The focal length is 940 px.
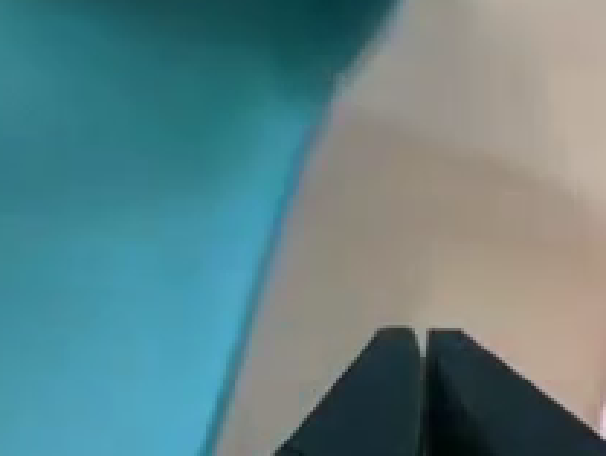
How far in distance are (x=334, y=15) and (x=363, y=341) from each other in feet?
0.239

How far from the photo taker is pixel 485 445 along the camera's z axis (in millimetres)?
75

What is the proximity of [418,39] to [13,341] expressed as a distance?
0.499 feet

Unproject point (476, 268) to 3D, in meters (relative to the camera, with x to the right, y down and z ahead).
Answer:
(0.044, 0.010, 0.237)

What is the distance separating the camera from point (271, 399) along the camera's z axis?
20.0cm

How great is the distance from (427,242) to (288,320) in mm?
45

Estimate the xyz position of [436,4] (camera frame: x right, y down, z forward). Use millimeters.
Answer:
(40, -66, 276)

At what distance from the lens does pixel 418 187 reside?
241mm

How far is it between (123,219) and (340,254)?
6.4 cm

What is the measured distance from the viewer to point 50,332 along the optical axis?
0.162m

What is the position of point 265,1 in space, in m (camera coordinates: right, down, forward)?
(-0.008, -0.047, 0.196)

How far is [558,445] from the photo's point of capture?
0.074 metres

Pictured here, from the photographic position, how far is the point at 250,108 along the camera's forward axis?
0.629 feet

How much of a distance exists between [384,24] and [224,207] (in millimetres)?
51

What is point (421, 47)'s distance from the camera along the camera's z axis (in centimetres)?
26.4

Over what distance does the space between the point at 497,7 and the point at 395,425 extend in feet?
0.758

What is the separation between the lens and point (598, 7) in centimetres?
30.6

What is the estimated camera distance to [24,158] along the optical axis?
6.87 inches
